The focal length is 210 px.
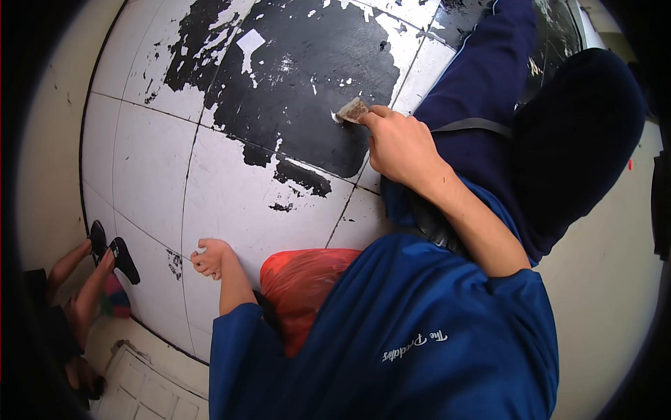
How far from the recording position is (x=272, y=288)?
1.371 feet

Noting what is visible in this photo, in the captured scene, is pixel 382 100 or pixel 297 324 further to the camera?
pixel 382 100

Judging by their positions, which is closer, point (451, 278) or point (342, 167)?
point (451, 278)

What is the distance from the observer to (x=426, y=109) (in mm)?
351

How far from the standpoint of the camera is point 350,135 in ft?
1.401

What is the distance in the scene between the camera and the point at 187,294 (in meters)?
0.598

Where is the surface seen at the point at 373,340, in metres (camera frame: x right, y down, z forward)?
(0.026, 0.113, 0.155)

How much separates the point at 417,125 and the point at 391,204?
0.160m

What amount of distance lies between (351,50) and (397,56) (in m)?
0.099

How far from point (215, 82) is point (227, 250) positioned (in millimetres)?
414

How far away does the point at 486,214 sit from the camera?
0.232 metres

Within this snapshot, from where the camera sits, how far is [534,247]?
25.9 centimetres

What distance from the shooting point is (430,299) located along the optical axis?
8.05 inches

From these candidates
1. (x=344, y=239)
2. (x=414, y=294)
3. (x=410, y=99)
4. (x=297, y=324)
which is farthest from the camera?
(x=344, y=239)

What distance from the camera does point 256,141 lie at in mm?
421

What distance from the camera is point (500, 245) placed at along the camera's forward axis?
0.757ft

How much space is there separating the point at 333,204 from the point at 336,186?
41mm

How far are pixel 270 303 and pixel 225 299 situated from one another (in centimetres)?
9.6

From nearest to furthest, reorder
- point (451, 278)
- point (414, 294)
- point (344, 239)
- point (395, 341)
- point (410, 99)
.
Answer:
1. point (395, 341)
2. point (414, 294)
3. point (451, 278)
4. point (410, 99)
5. point (344, 239)

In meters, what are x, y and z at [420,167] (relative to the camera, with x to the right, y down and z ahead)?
(0.089, -0.044, 0.232)

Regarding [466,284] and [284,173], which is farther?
[284,173]

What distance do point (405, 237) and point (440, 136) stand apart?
17.2 centimetres

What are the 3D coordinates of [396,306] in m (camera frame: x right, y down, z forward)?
(0.053, 0.099, 0.192)
